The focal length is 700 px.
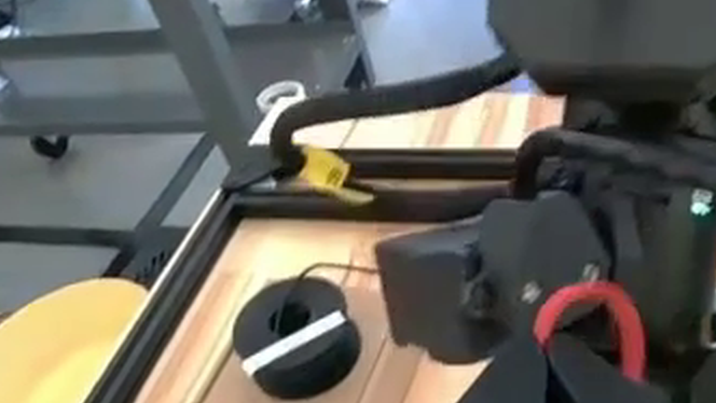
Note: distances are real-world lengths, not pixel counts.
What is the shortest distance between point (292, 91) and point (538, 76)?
1.490 metres

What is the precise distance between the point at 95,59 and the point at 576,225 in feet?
6.783

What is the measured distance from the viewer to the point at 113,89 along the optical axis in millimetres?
1908

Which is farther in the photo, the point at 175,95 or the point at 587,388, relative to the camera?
the point at 175,95

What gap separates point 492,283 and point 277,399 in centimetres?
27.5

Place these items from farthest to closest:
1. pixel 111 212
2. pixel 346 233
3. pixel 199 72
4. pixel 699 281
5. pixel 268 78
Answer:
1. pixel 111 212
2. pixel 268 78
3. pixel 199 72
4. pixel 346 233
5. pixel 699 281

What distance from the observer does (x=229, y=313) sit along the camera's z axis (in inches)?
21.69

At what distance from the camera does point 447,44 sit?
248.2 centimetres

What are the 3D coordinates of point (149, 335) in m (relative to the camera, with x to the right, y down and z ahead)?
(-0.148, 0.098, 0.534)

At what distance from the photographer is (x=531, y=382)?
0.267ft

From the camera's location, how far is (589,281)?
0.171 metres

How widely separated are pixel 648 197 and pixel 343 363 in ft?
0.838

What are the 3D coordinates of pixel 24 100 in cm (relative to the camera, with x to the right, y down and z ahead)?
(-83.7, -25.4, 197.6)

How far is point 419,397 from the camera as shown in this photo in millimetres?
444

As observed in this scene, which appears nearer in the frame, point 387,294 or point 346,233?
point 387,294

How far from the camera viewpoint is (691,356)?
0.176 m

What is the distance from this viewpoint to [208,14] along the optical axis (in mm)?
1226
